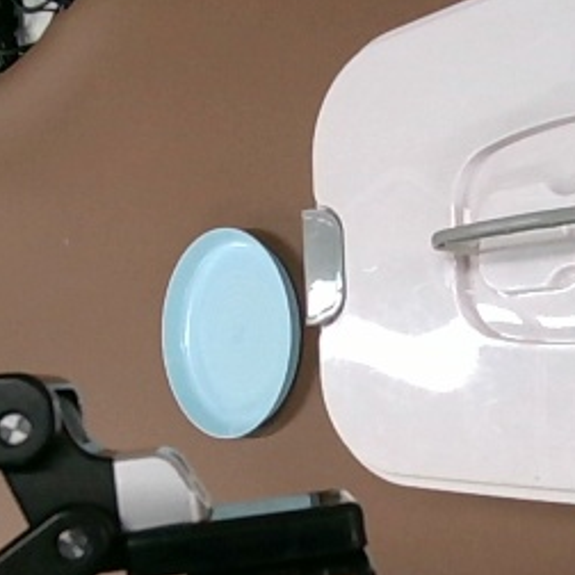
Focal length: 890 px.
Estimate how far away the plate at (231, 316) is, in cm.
77.0
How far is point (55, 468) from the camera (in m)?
0.15
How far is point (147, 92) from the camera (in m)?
0.88
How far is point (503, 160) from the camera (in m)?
0.41
